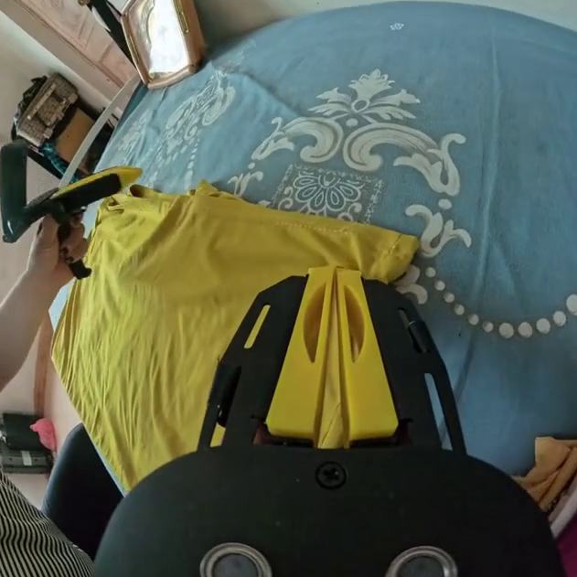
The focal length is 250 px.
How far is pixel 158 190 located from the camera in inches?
16.57

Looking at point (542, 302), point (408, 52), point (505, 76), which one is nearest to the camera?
point (542, 302)

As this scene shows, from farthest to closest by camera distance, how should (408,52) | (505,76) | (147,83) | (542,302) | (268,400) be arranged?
(147,83) > (408,52) > (505,76) > (542,302) > (268,400)

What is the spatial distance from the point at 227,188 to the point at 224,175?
0.098 feet

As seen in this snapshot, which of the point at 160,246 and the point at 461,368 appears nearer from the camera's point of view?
the point at 461,368

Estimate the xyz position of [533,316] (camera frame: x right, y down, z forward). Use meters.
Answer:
(0.171, 0.023, 0.125)

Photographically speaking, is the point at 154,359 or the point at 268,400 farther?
the point at 154,359

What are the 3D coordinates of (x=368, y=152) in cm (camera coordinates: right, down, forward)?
(7.6, -13.7, 22.5)

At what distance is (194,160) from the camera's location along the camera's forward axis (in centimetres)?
38.5

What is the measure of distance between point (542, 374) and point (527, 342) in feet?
0.088

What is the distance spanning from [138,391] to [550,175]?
0.520 metres

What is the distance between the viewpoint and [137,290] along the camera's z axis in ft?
1.162

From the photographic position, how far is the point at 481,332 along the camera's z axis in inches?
5.69

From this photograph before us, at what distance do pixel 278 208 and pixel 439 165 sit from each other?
0.166 m

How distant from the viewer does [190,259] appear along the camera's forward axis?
0.299 meters

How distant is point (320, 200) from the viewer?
23.9 cm

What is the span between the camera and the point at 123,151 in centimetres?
64.2

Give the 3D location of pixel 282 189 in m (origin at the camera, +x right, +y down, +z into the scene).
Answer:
(-0.009, -0.107, 0.267)

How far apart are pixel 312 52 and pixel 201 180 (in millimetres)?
289

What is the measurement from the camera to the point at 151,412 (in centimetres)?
27.9

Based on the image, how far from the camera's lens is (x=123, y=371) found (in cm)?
33.2

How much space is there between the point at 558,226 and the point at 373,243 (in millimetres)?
160

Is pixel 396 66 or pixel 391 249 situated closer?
pixel 391 249
